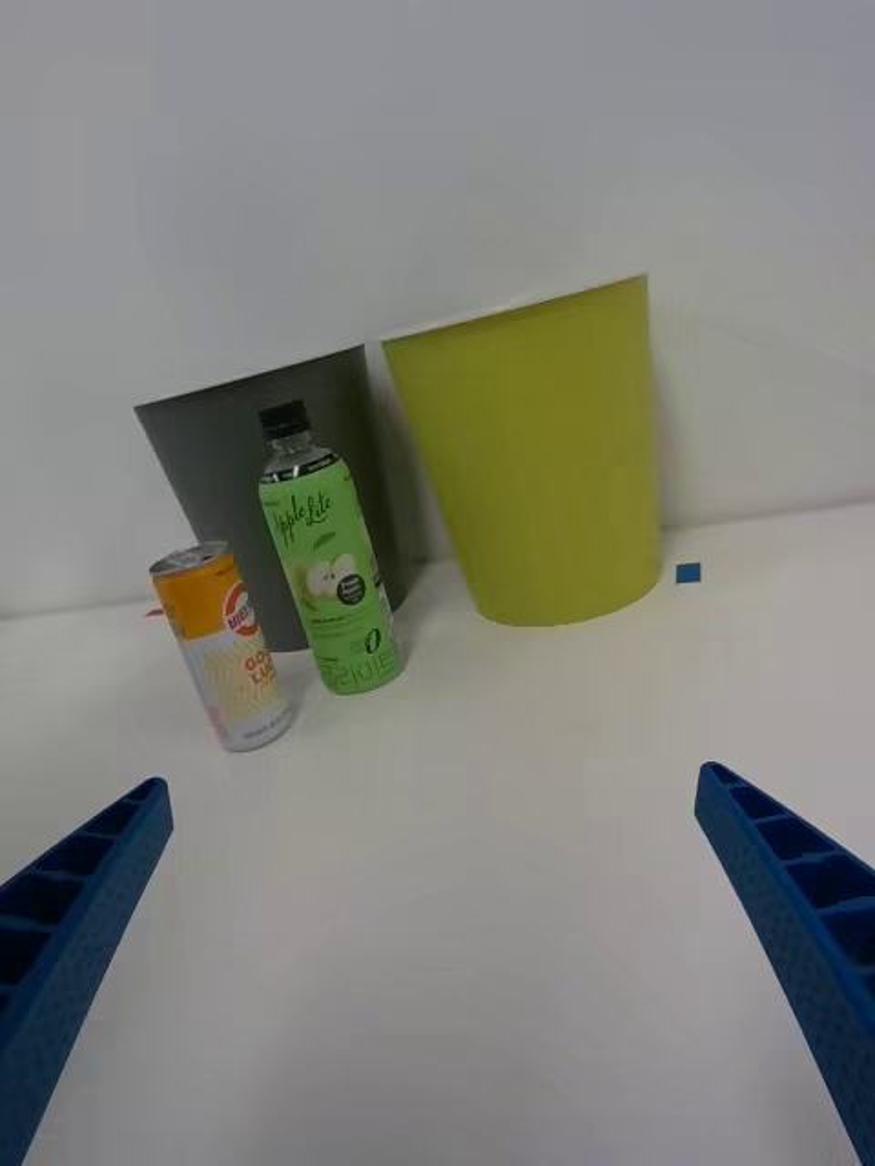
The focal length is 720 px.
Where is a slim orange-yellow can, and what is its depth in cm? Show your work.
Location: (223, 642)
Edges: (184, 550), (260, 746)
Apparent size = √((260 − 184)² + (746 − 550)²) = 210 px
Real size ≈ 13.8 cm
Distance from the camera = focal length × real size / apparent size = 720 × 13.8 / 210 = 47.3 cm
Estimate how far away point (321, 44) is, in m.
0.545
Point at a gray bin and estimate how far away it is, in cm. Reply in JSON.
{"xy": [208, 452], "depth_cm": 52.8}
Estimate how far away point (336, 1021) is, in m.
0.274
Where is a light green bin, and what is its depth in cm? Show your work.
Location: (536, 452)
Edges: (511, 306), (584, 620)
Apparent size = √((584 − 511)² + (620 − 306)²) = 322 px
Real size ≈ 22.9 cm
Distance from the camera = focal length × real size / apparent size = 720 × 22.9 / 322 = 51.2 cm
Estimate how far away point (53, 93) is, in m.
0.598
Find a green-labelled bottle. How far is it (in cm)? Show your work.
Location: (329, 551)
Edges: (289, 435), (367, 691)
Apparent size = √((367 − 289)² + (691 − 435)²) = 268 px
Real size ≈ 18.6 cm
Distance from the camera = focal length × real size / apparent size = 720 × 18.6 / 268 = 50.0 cm
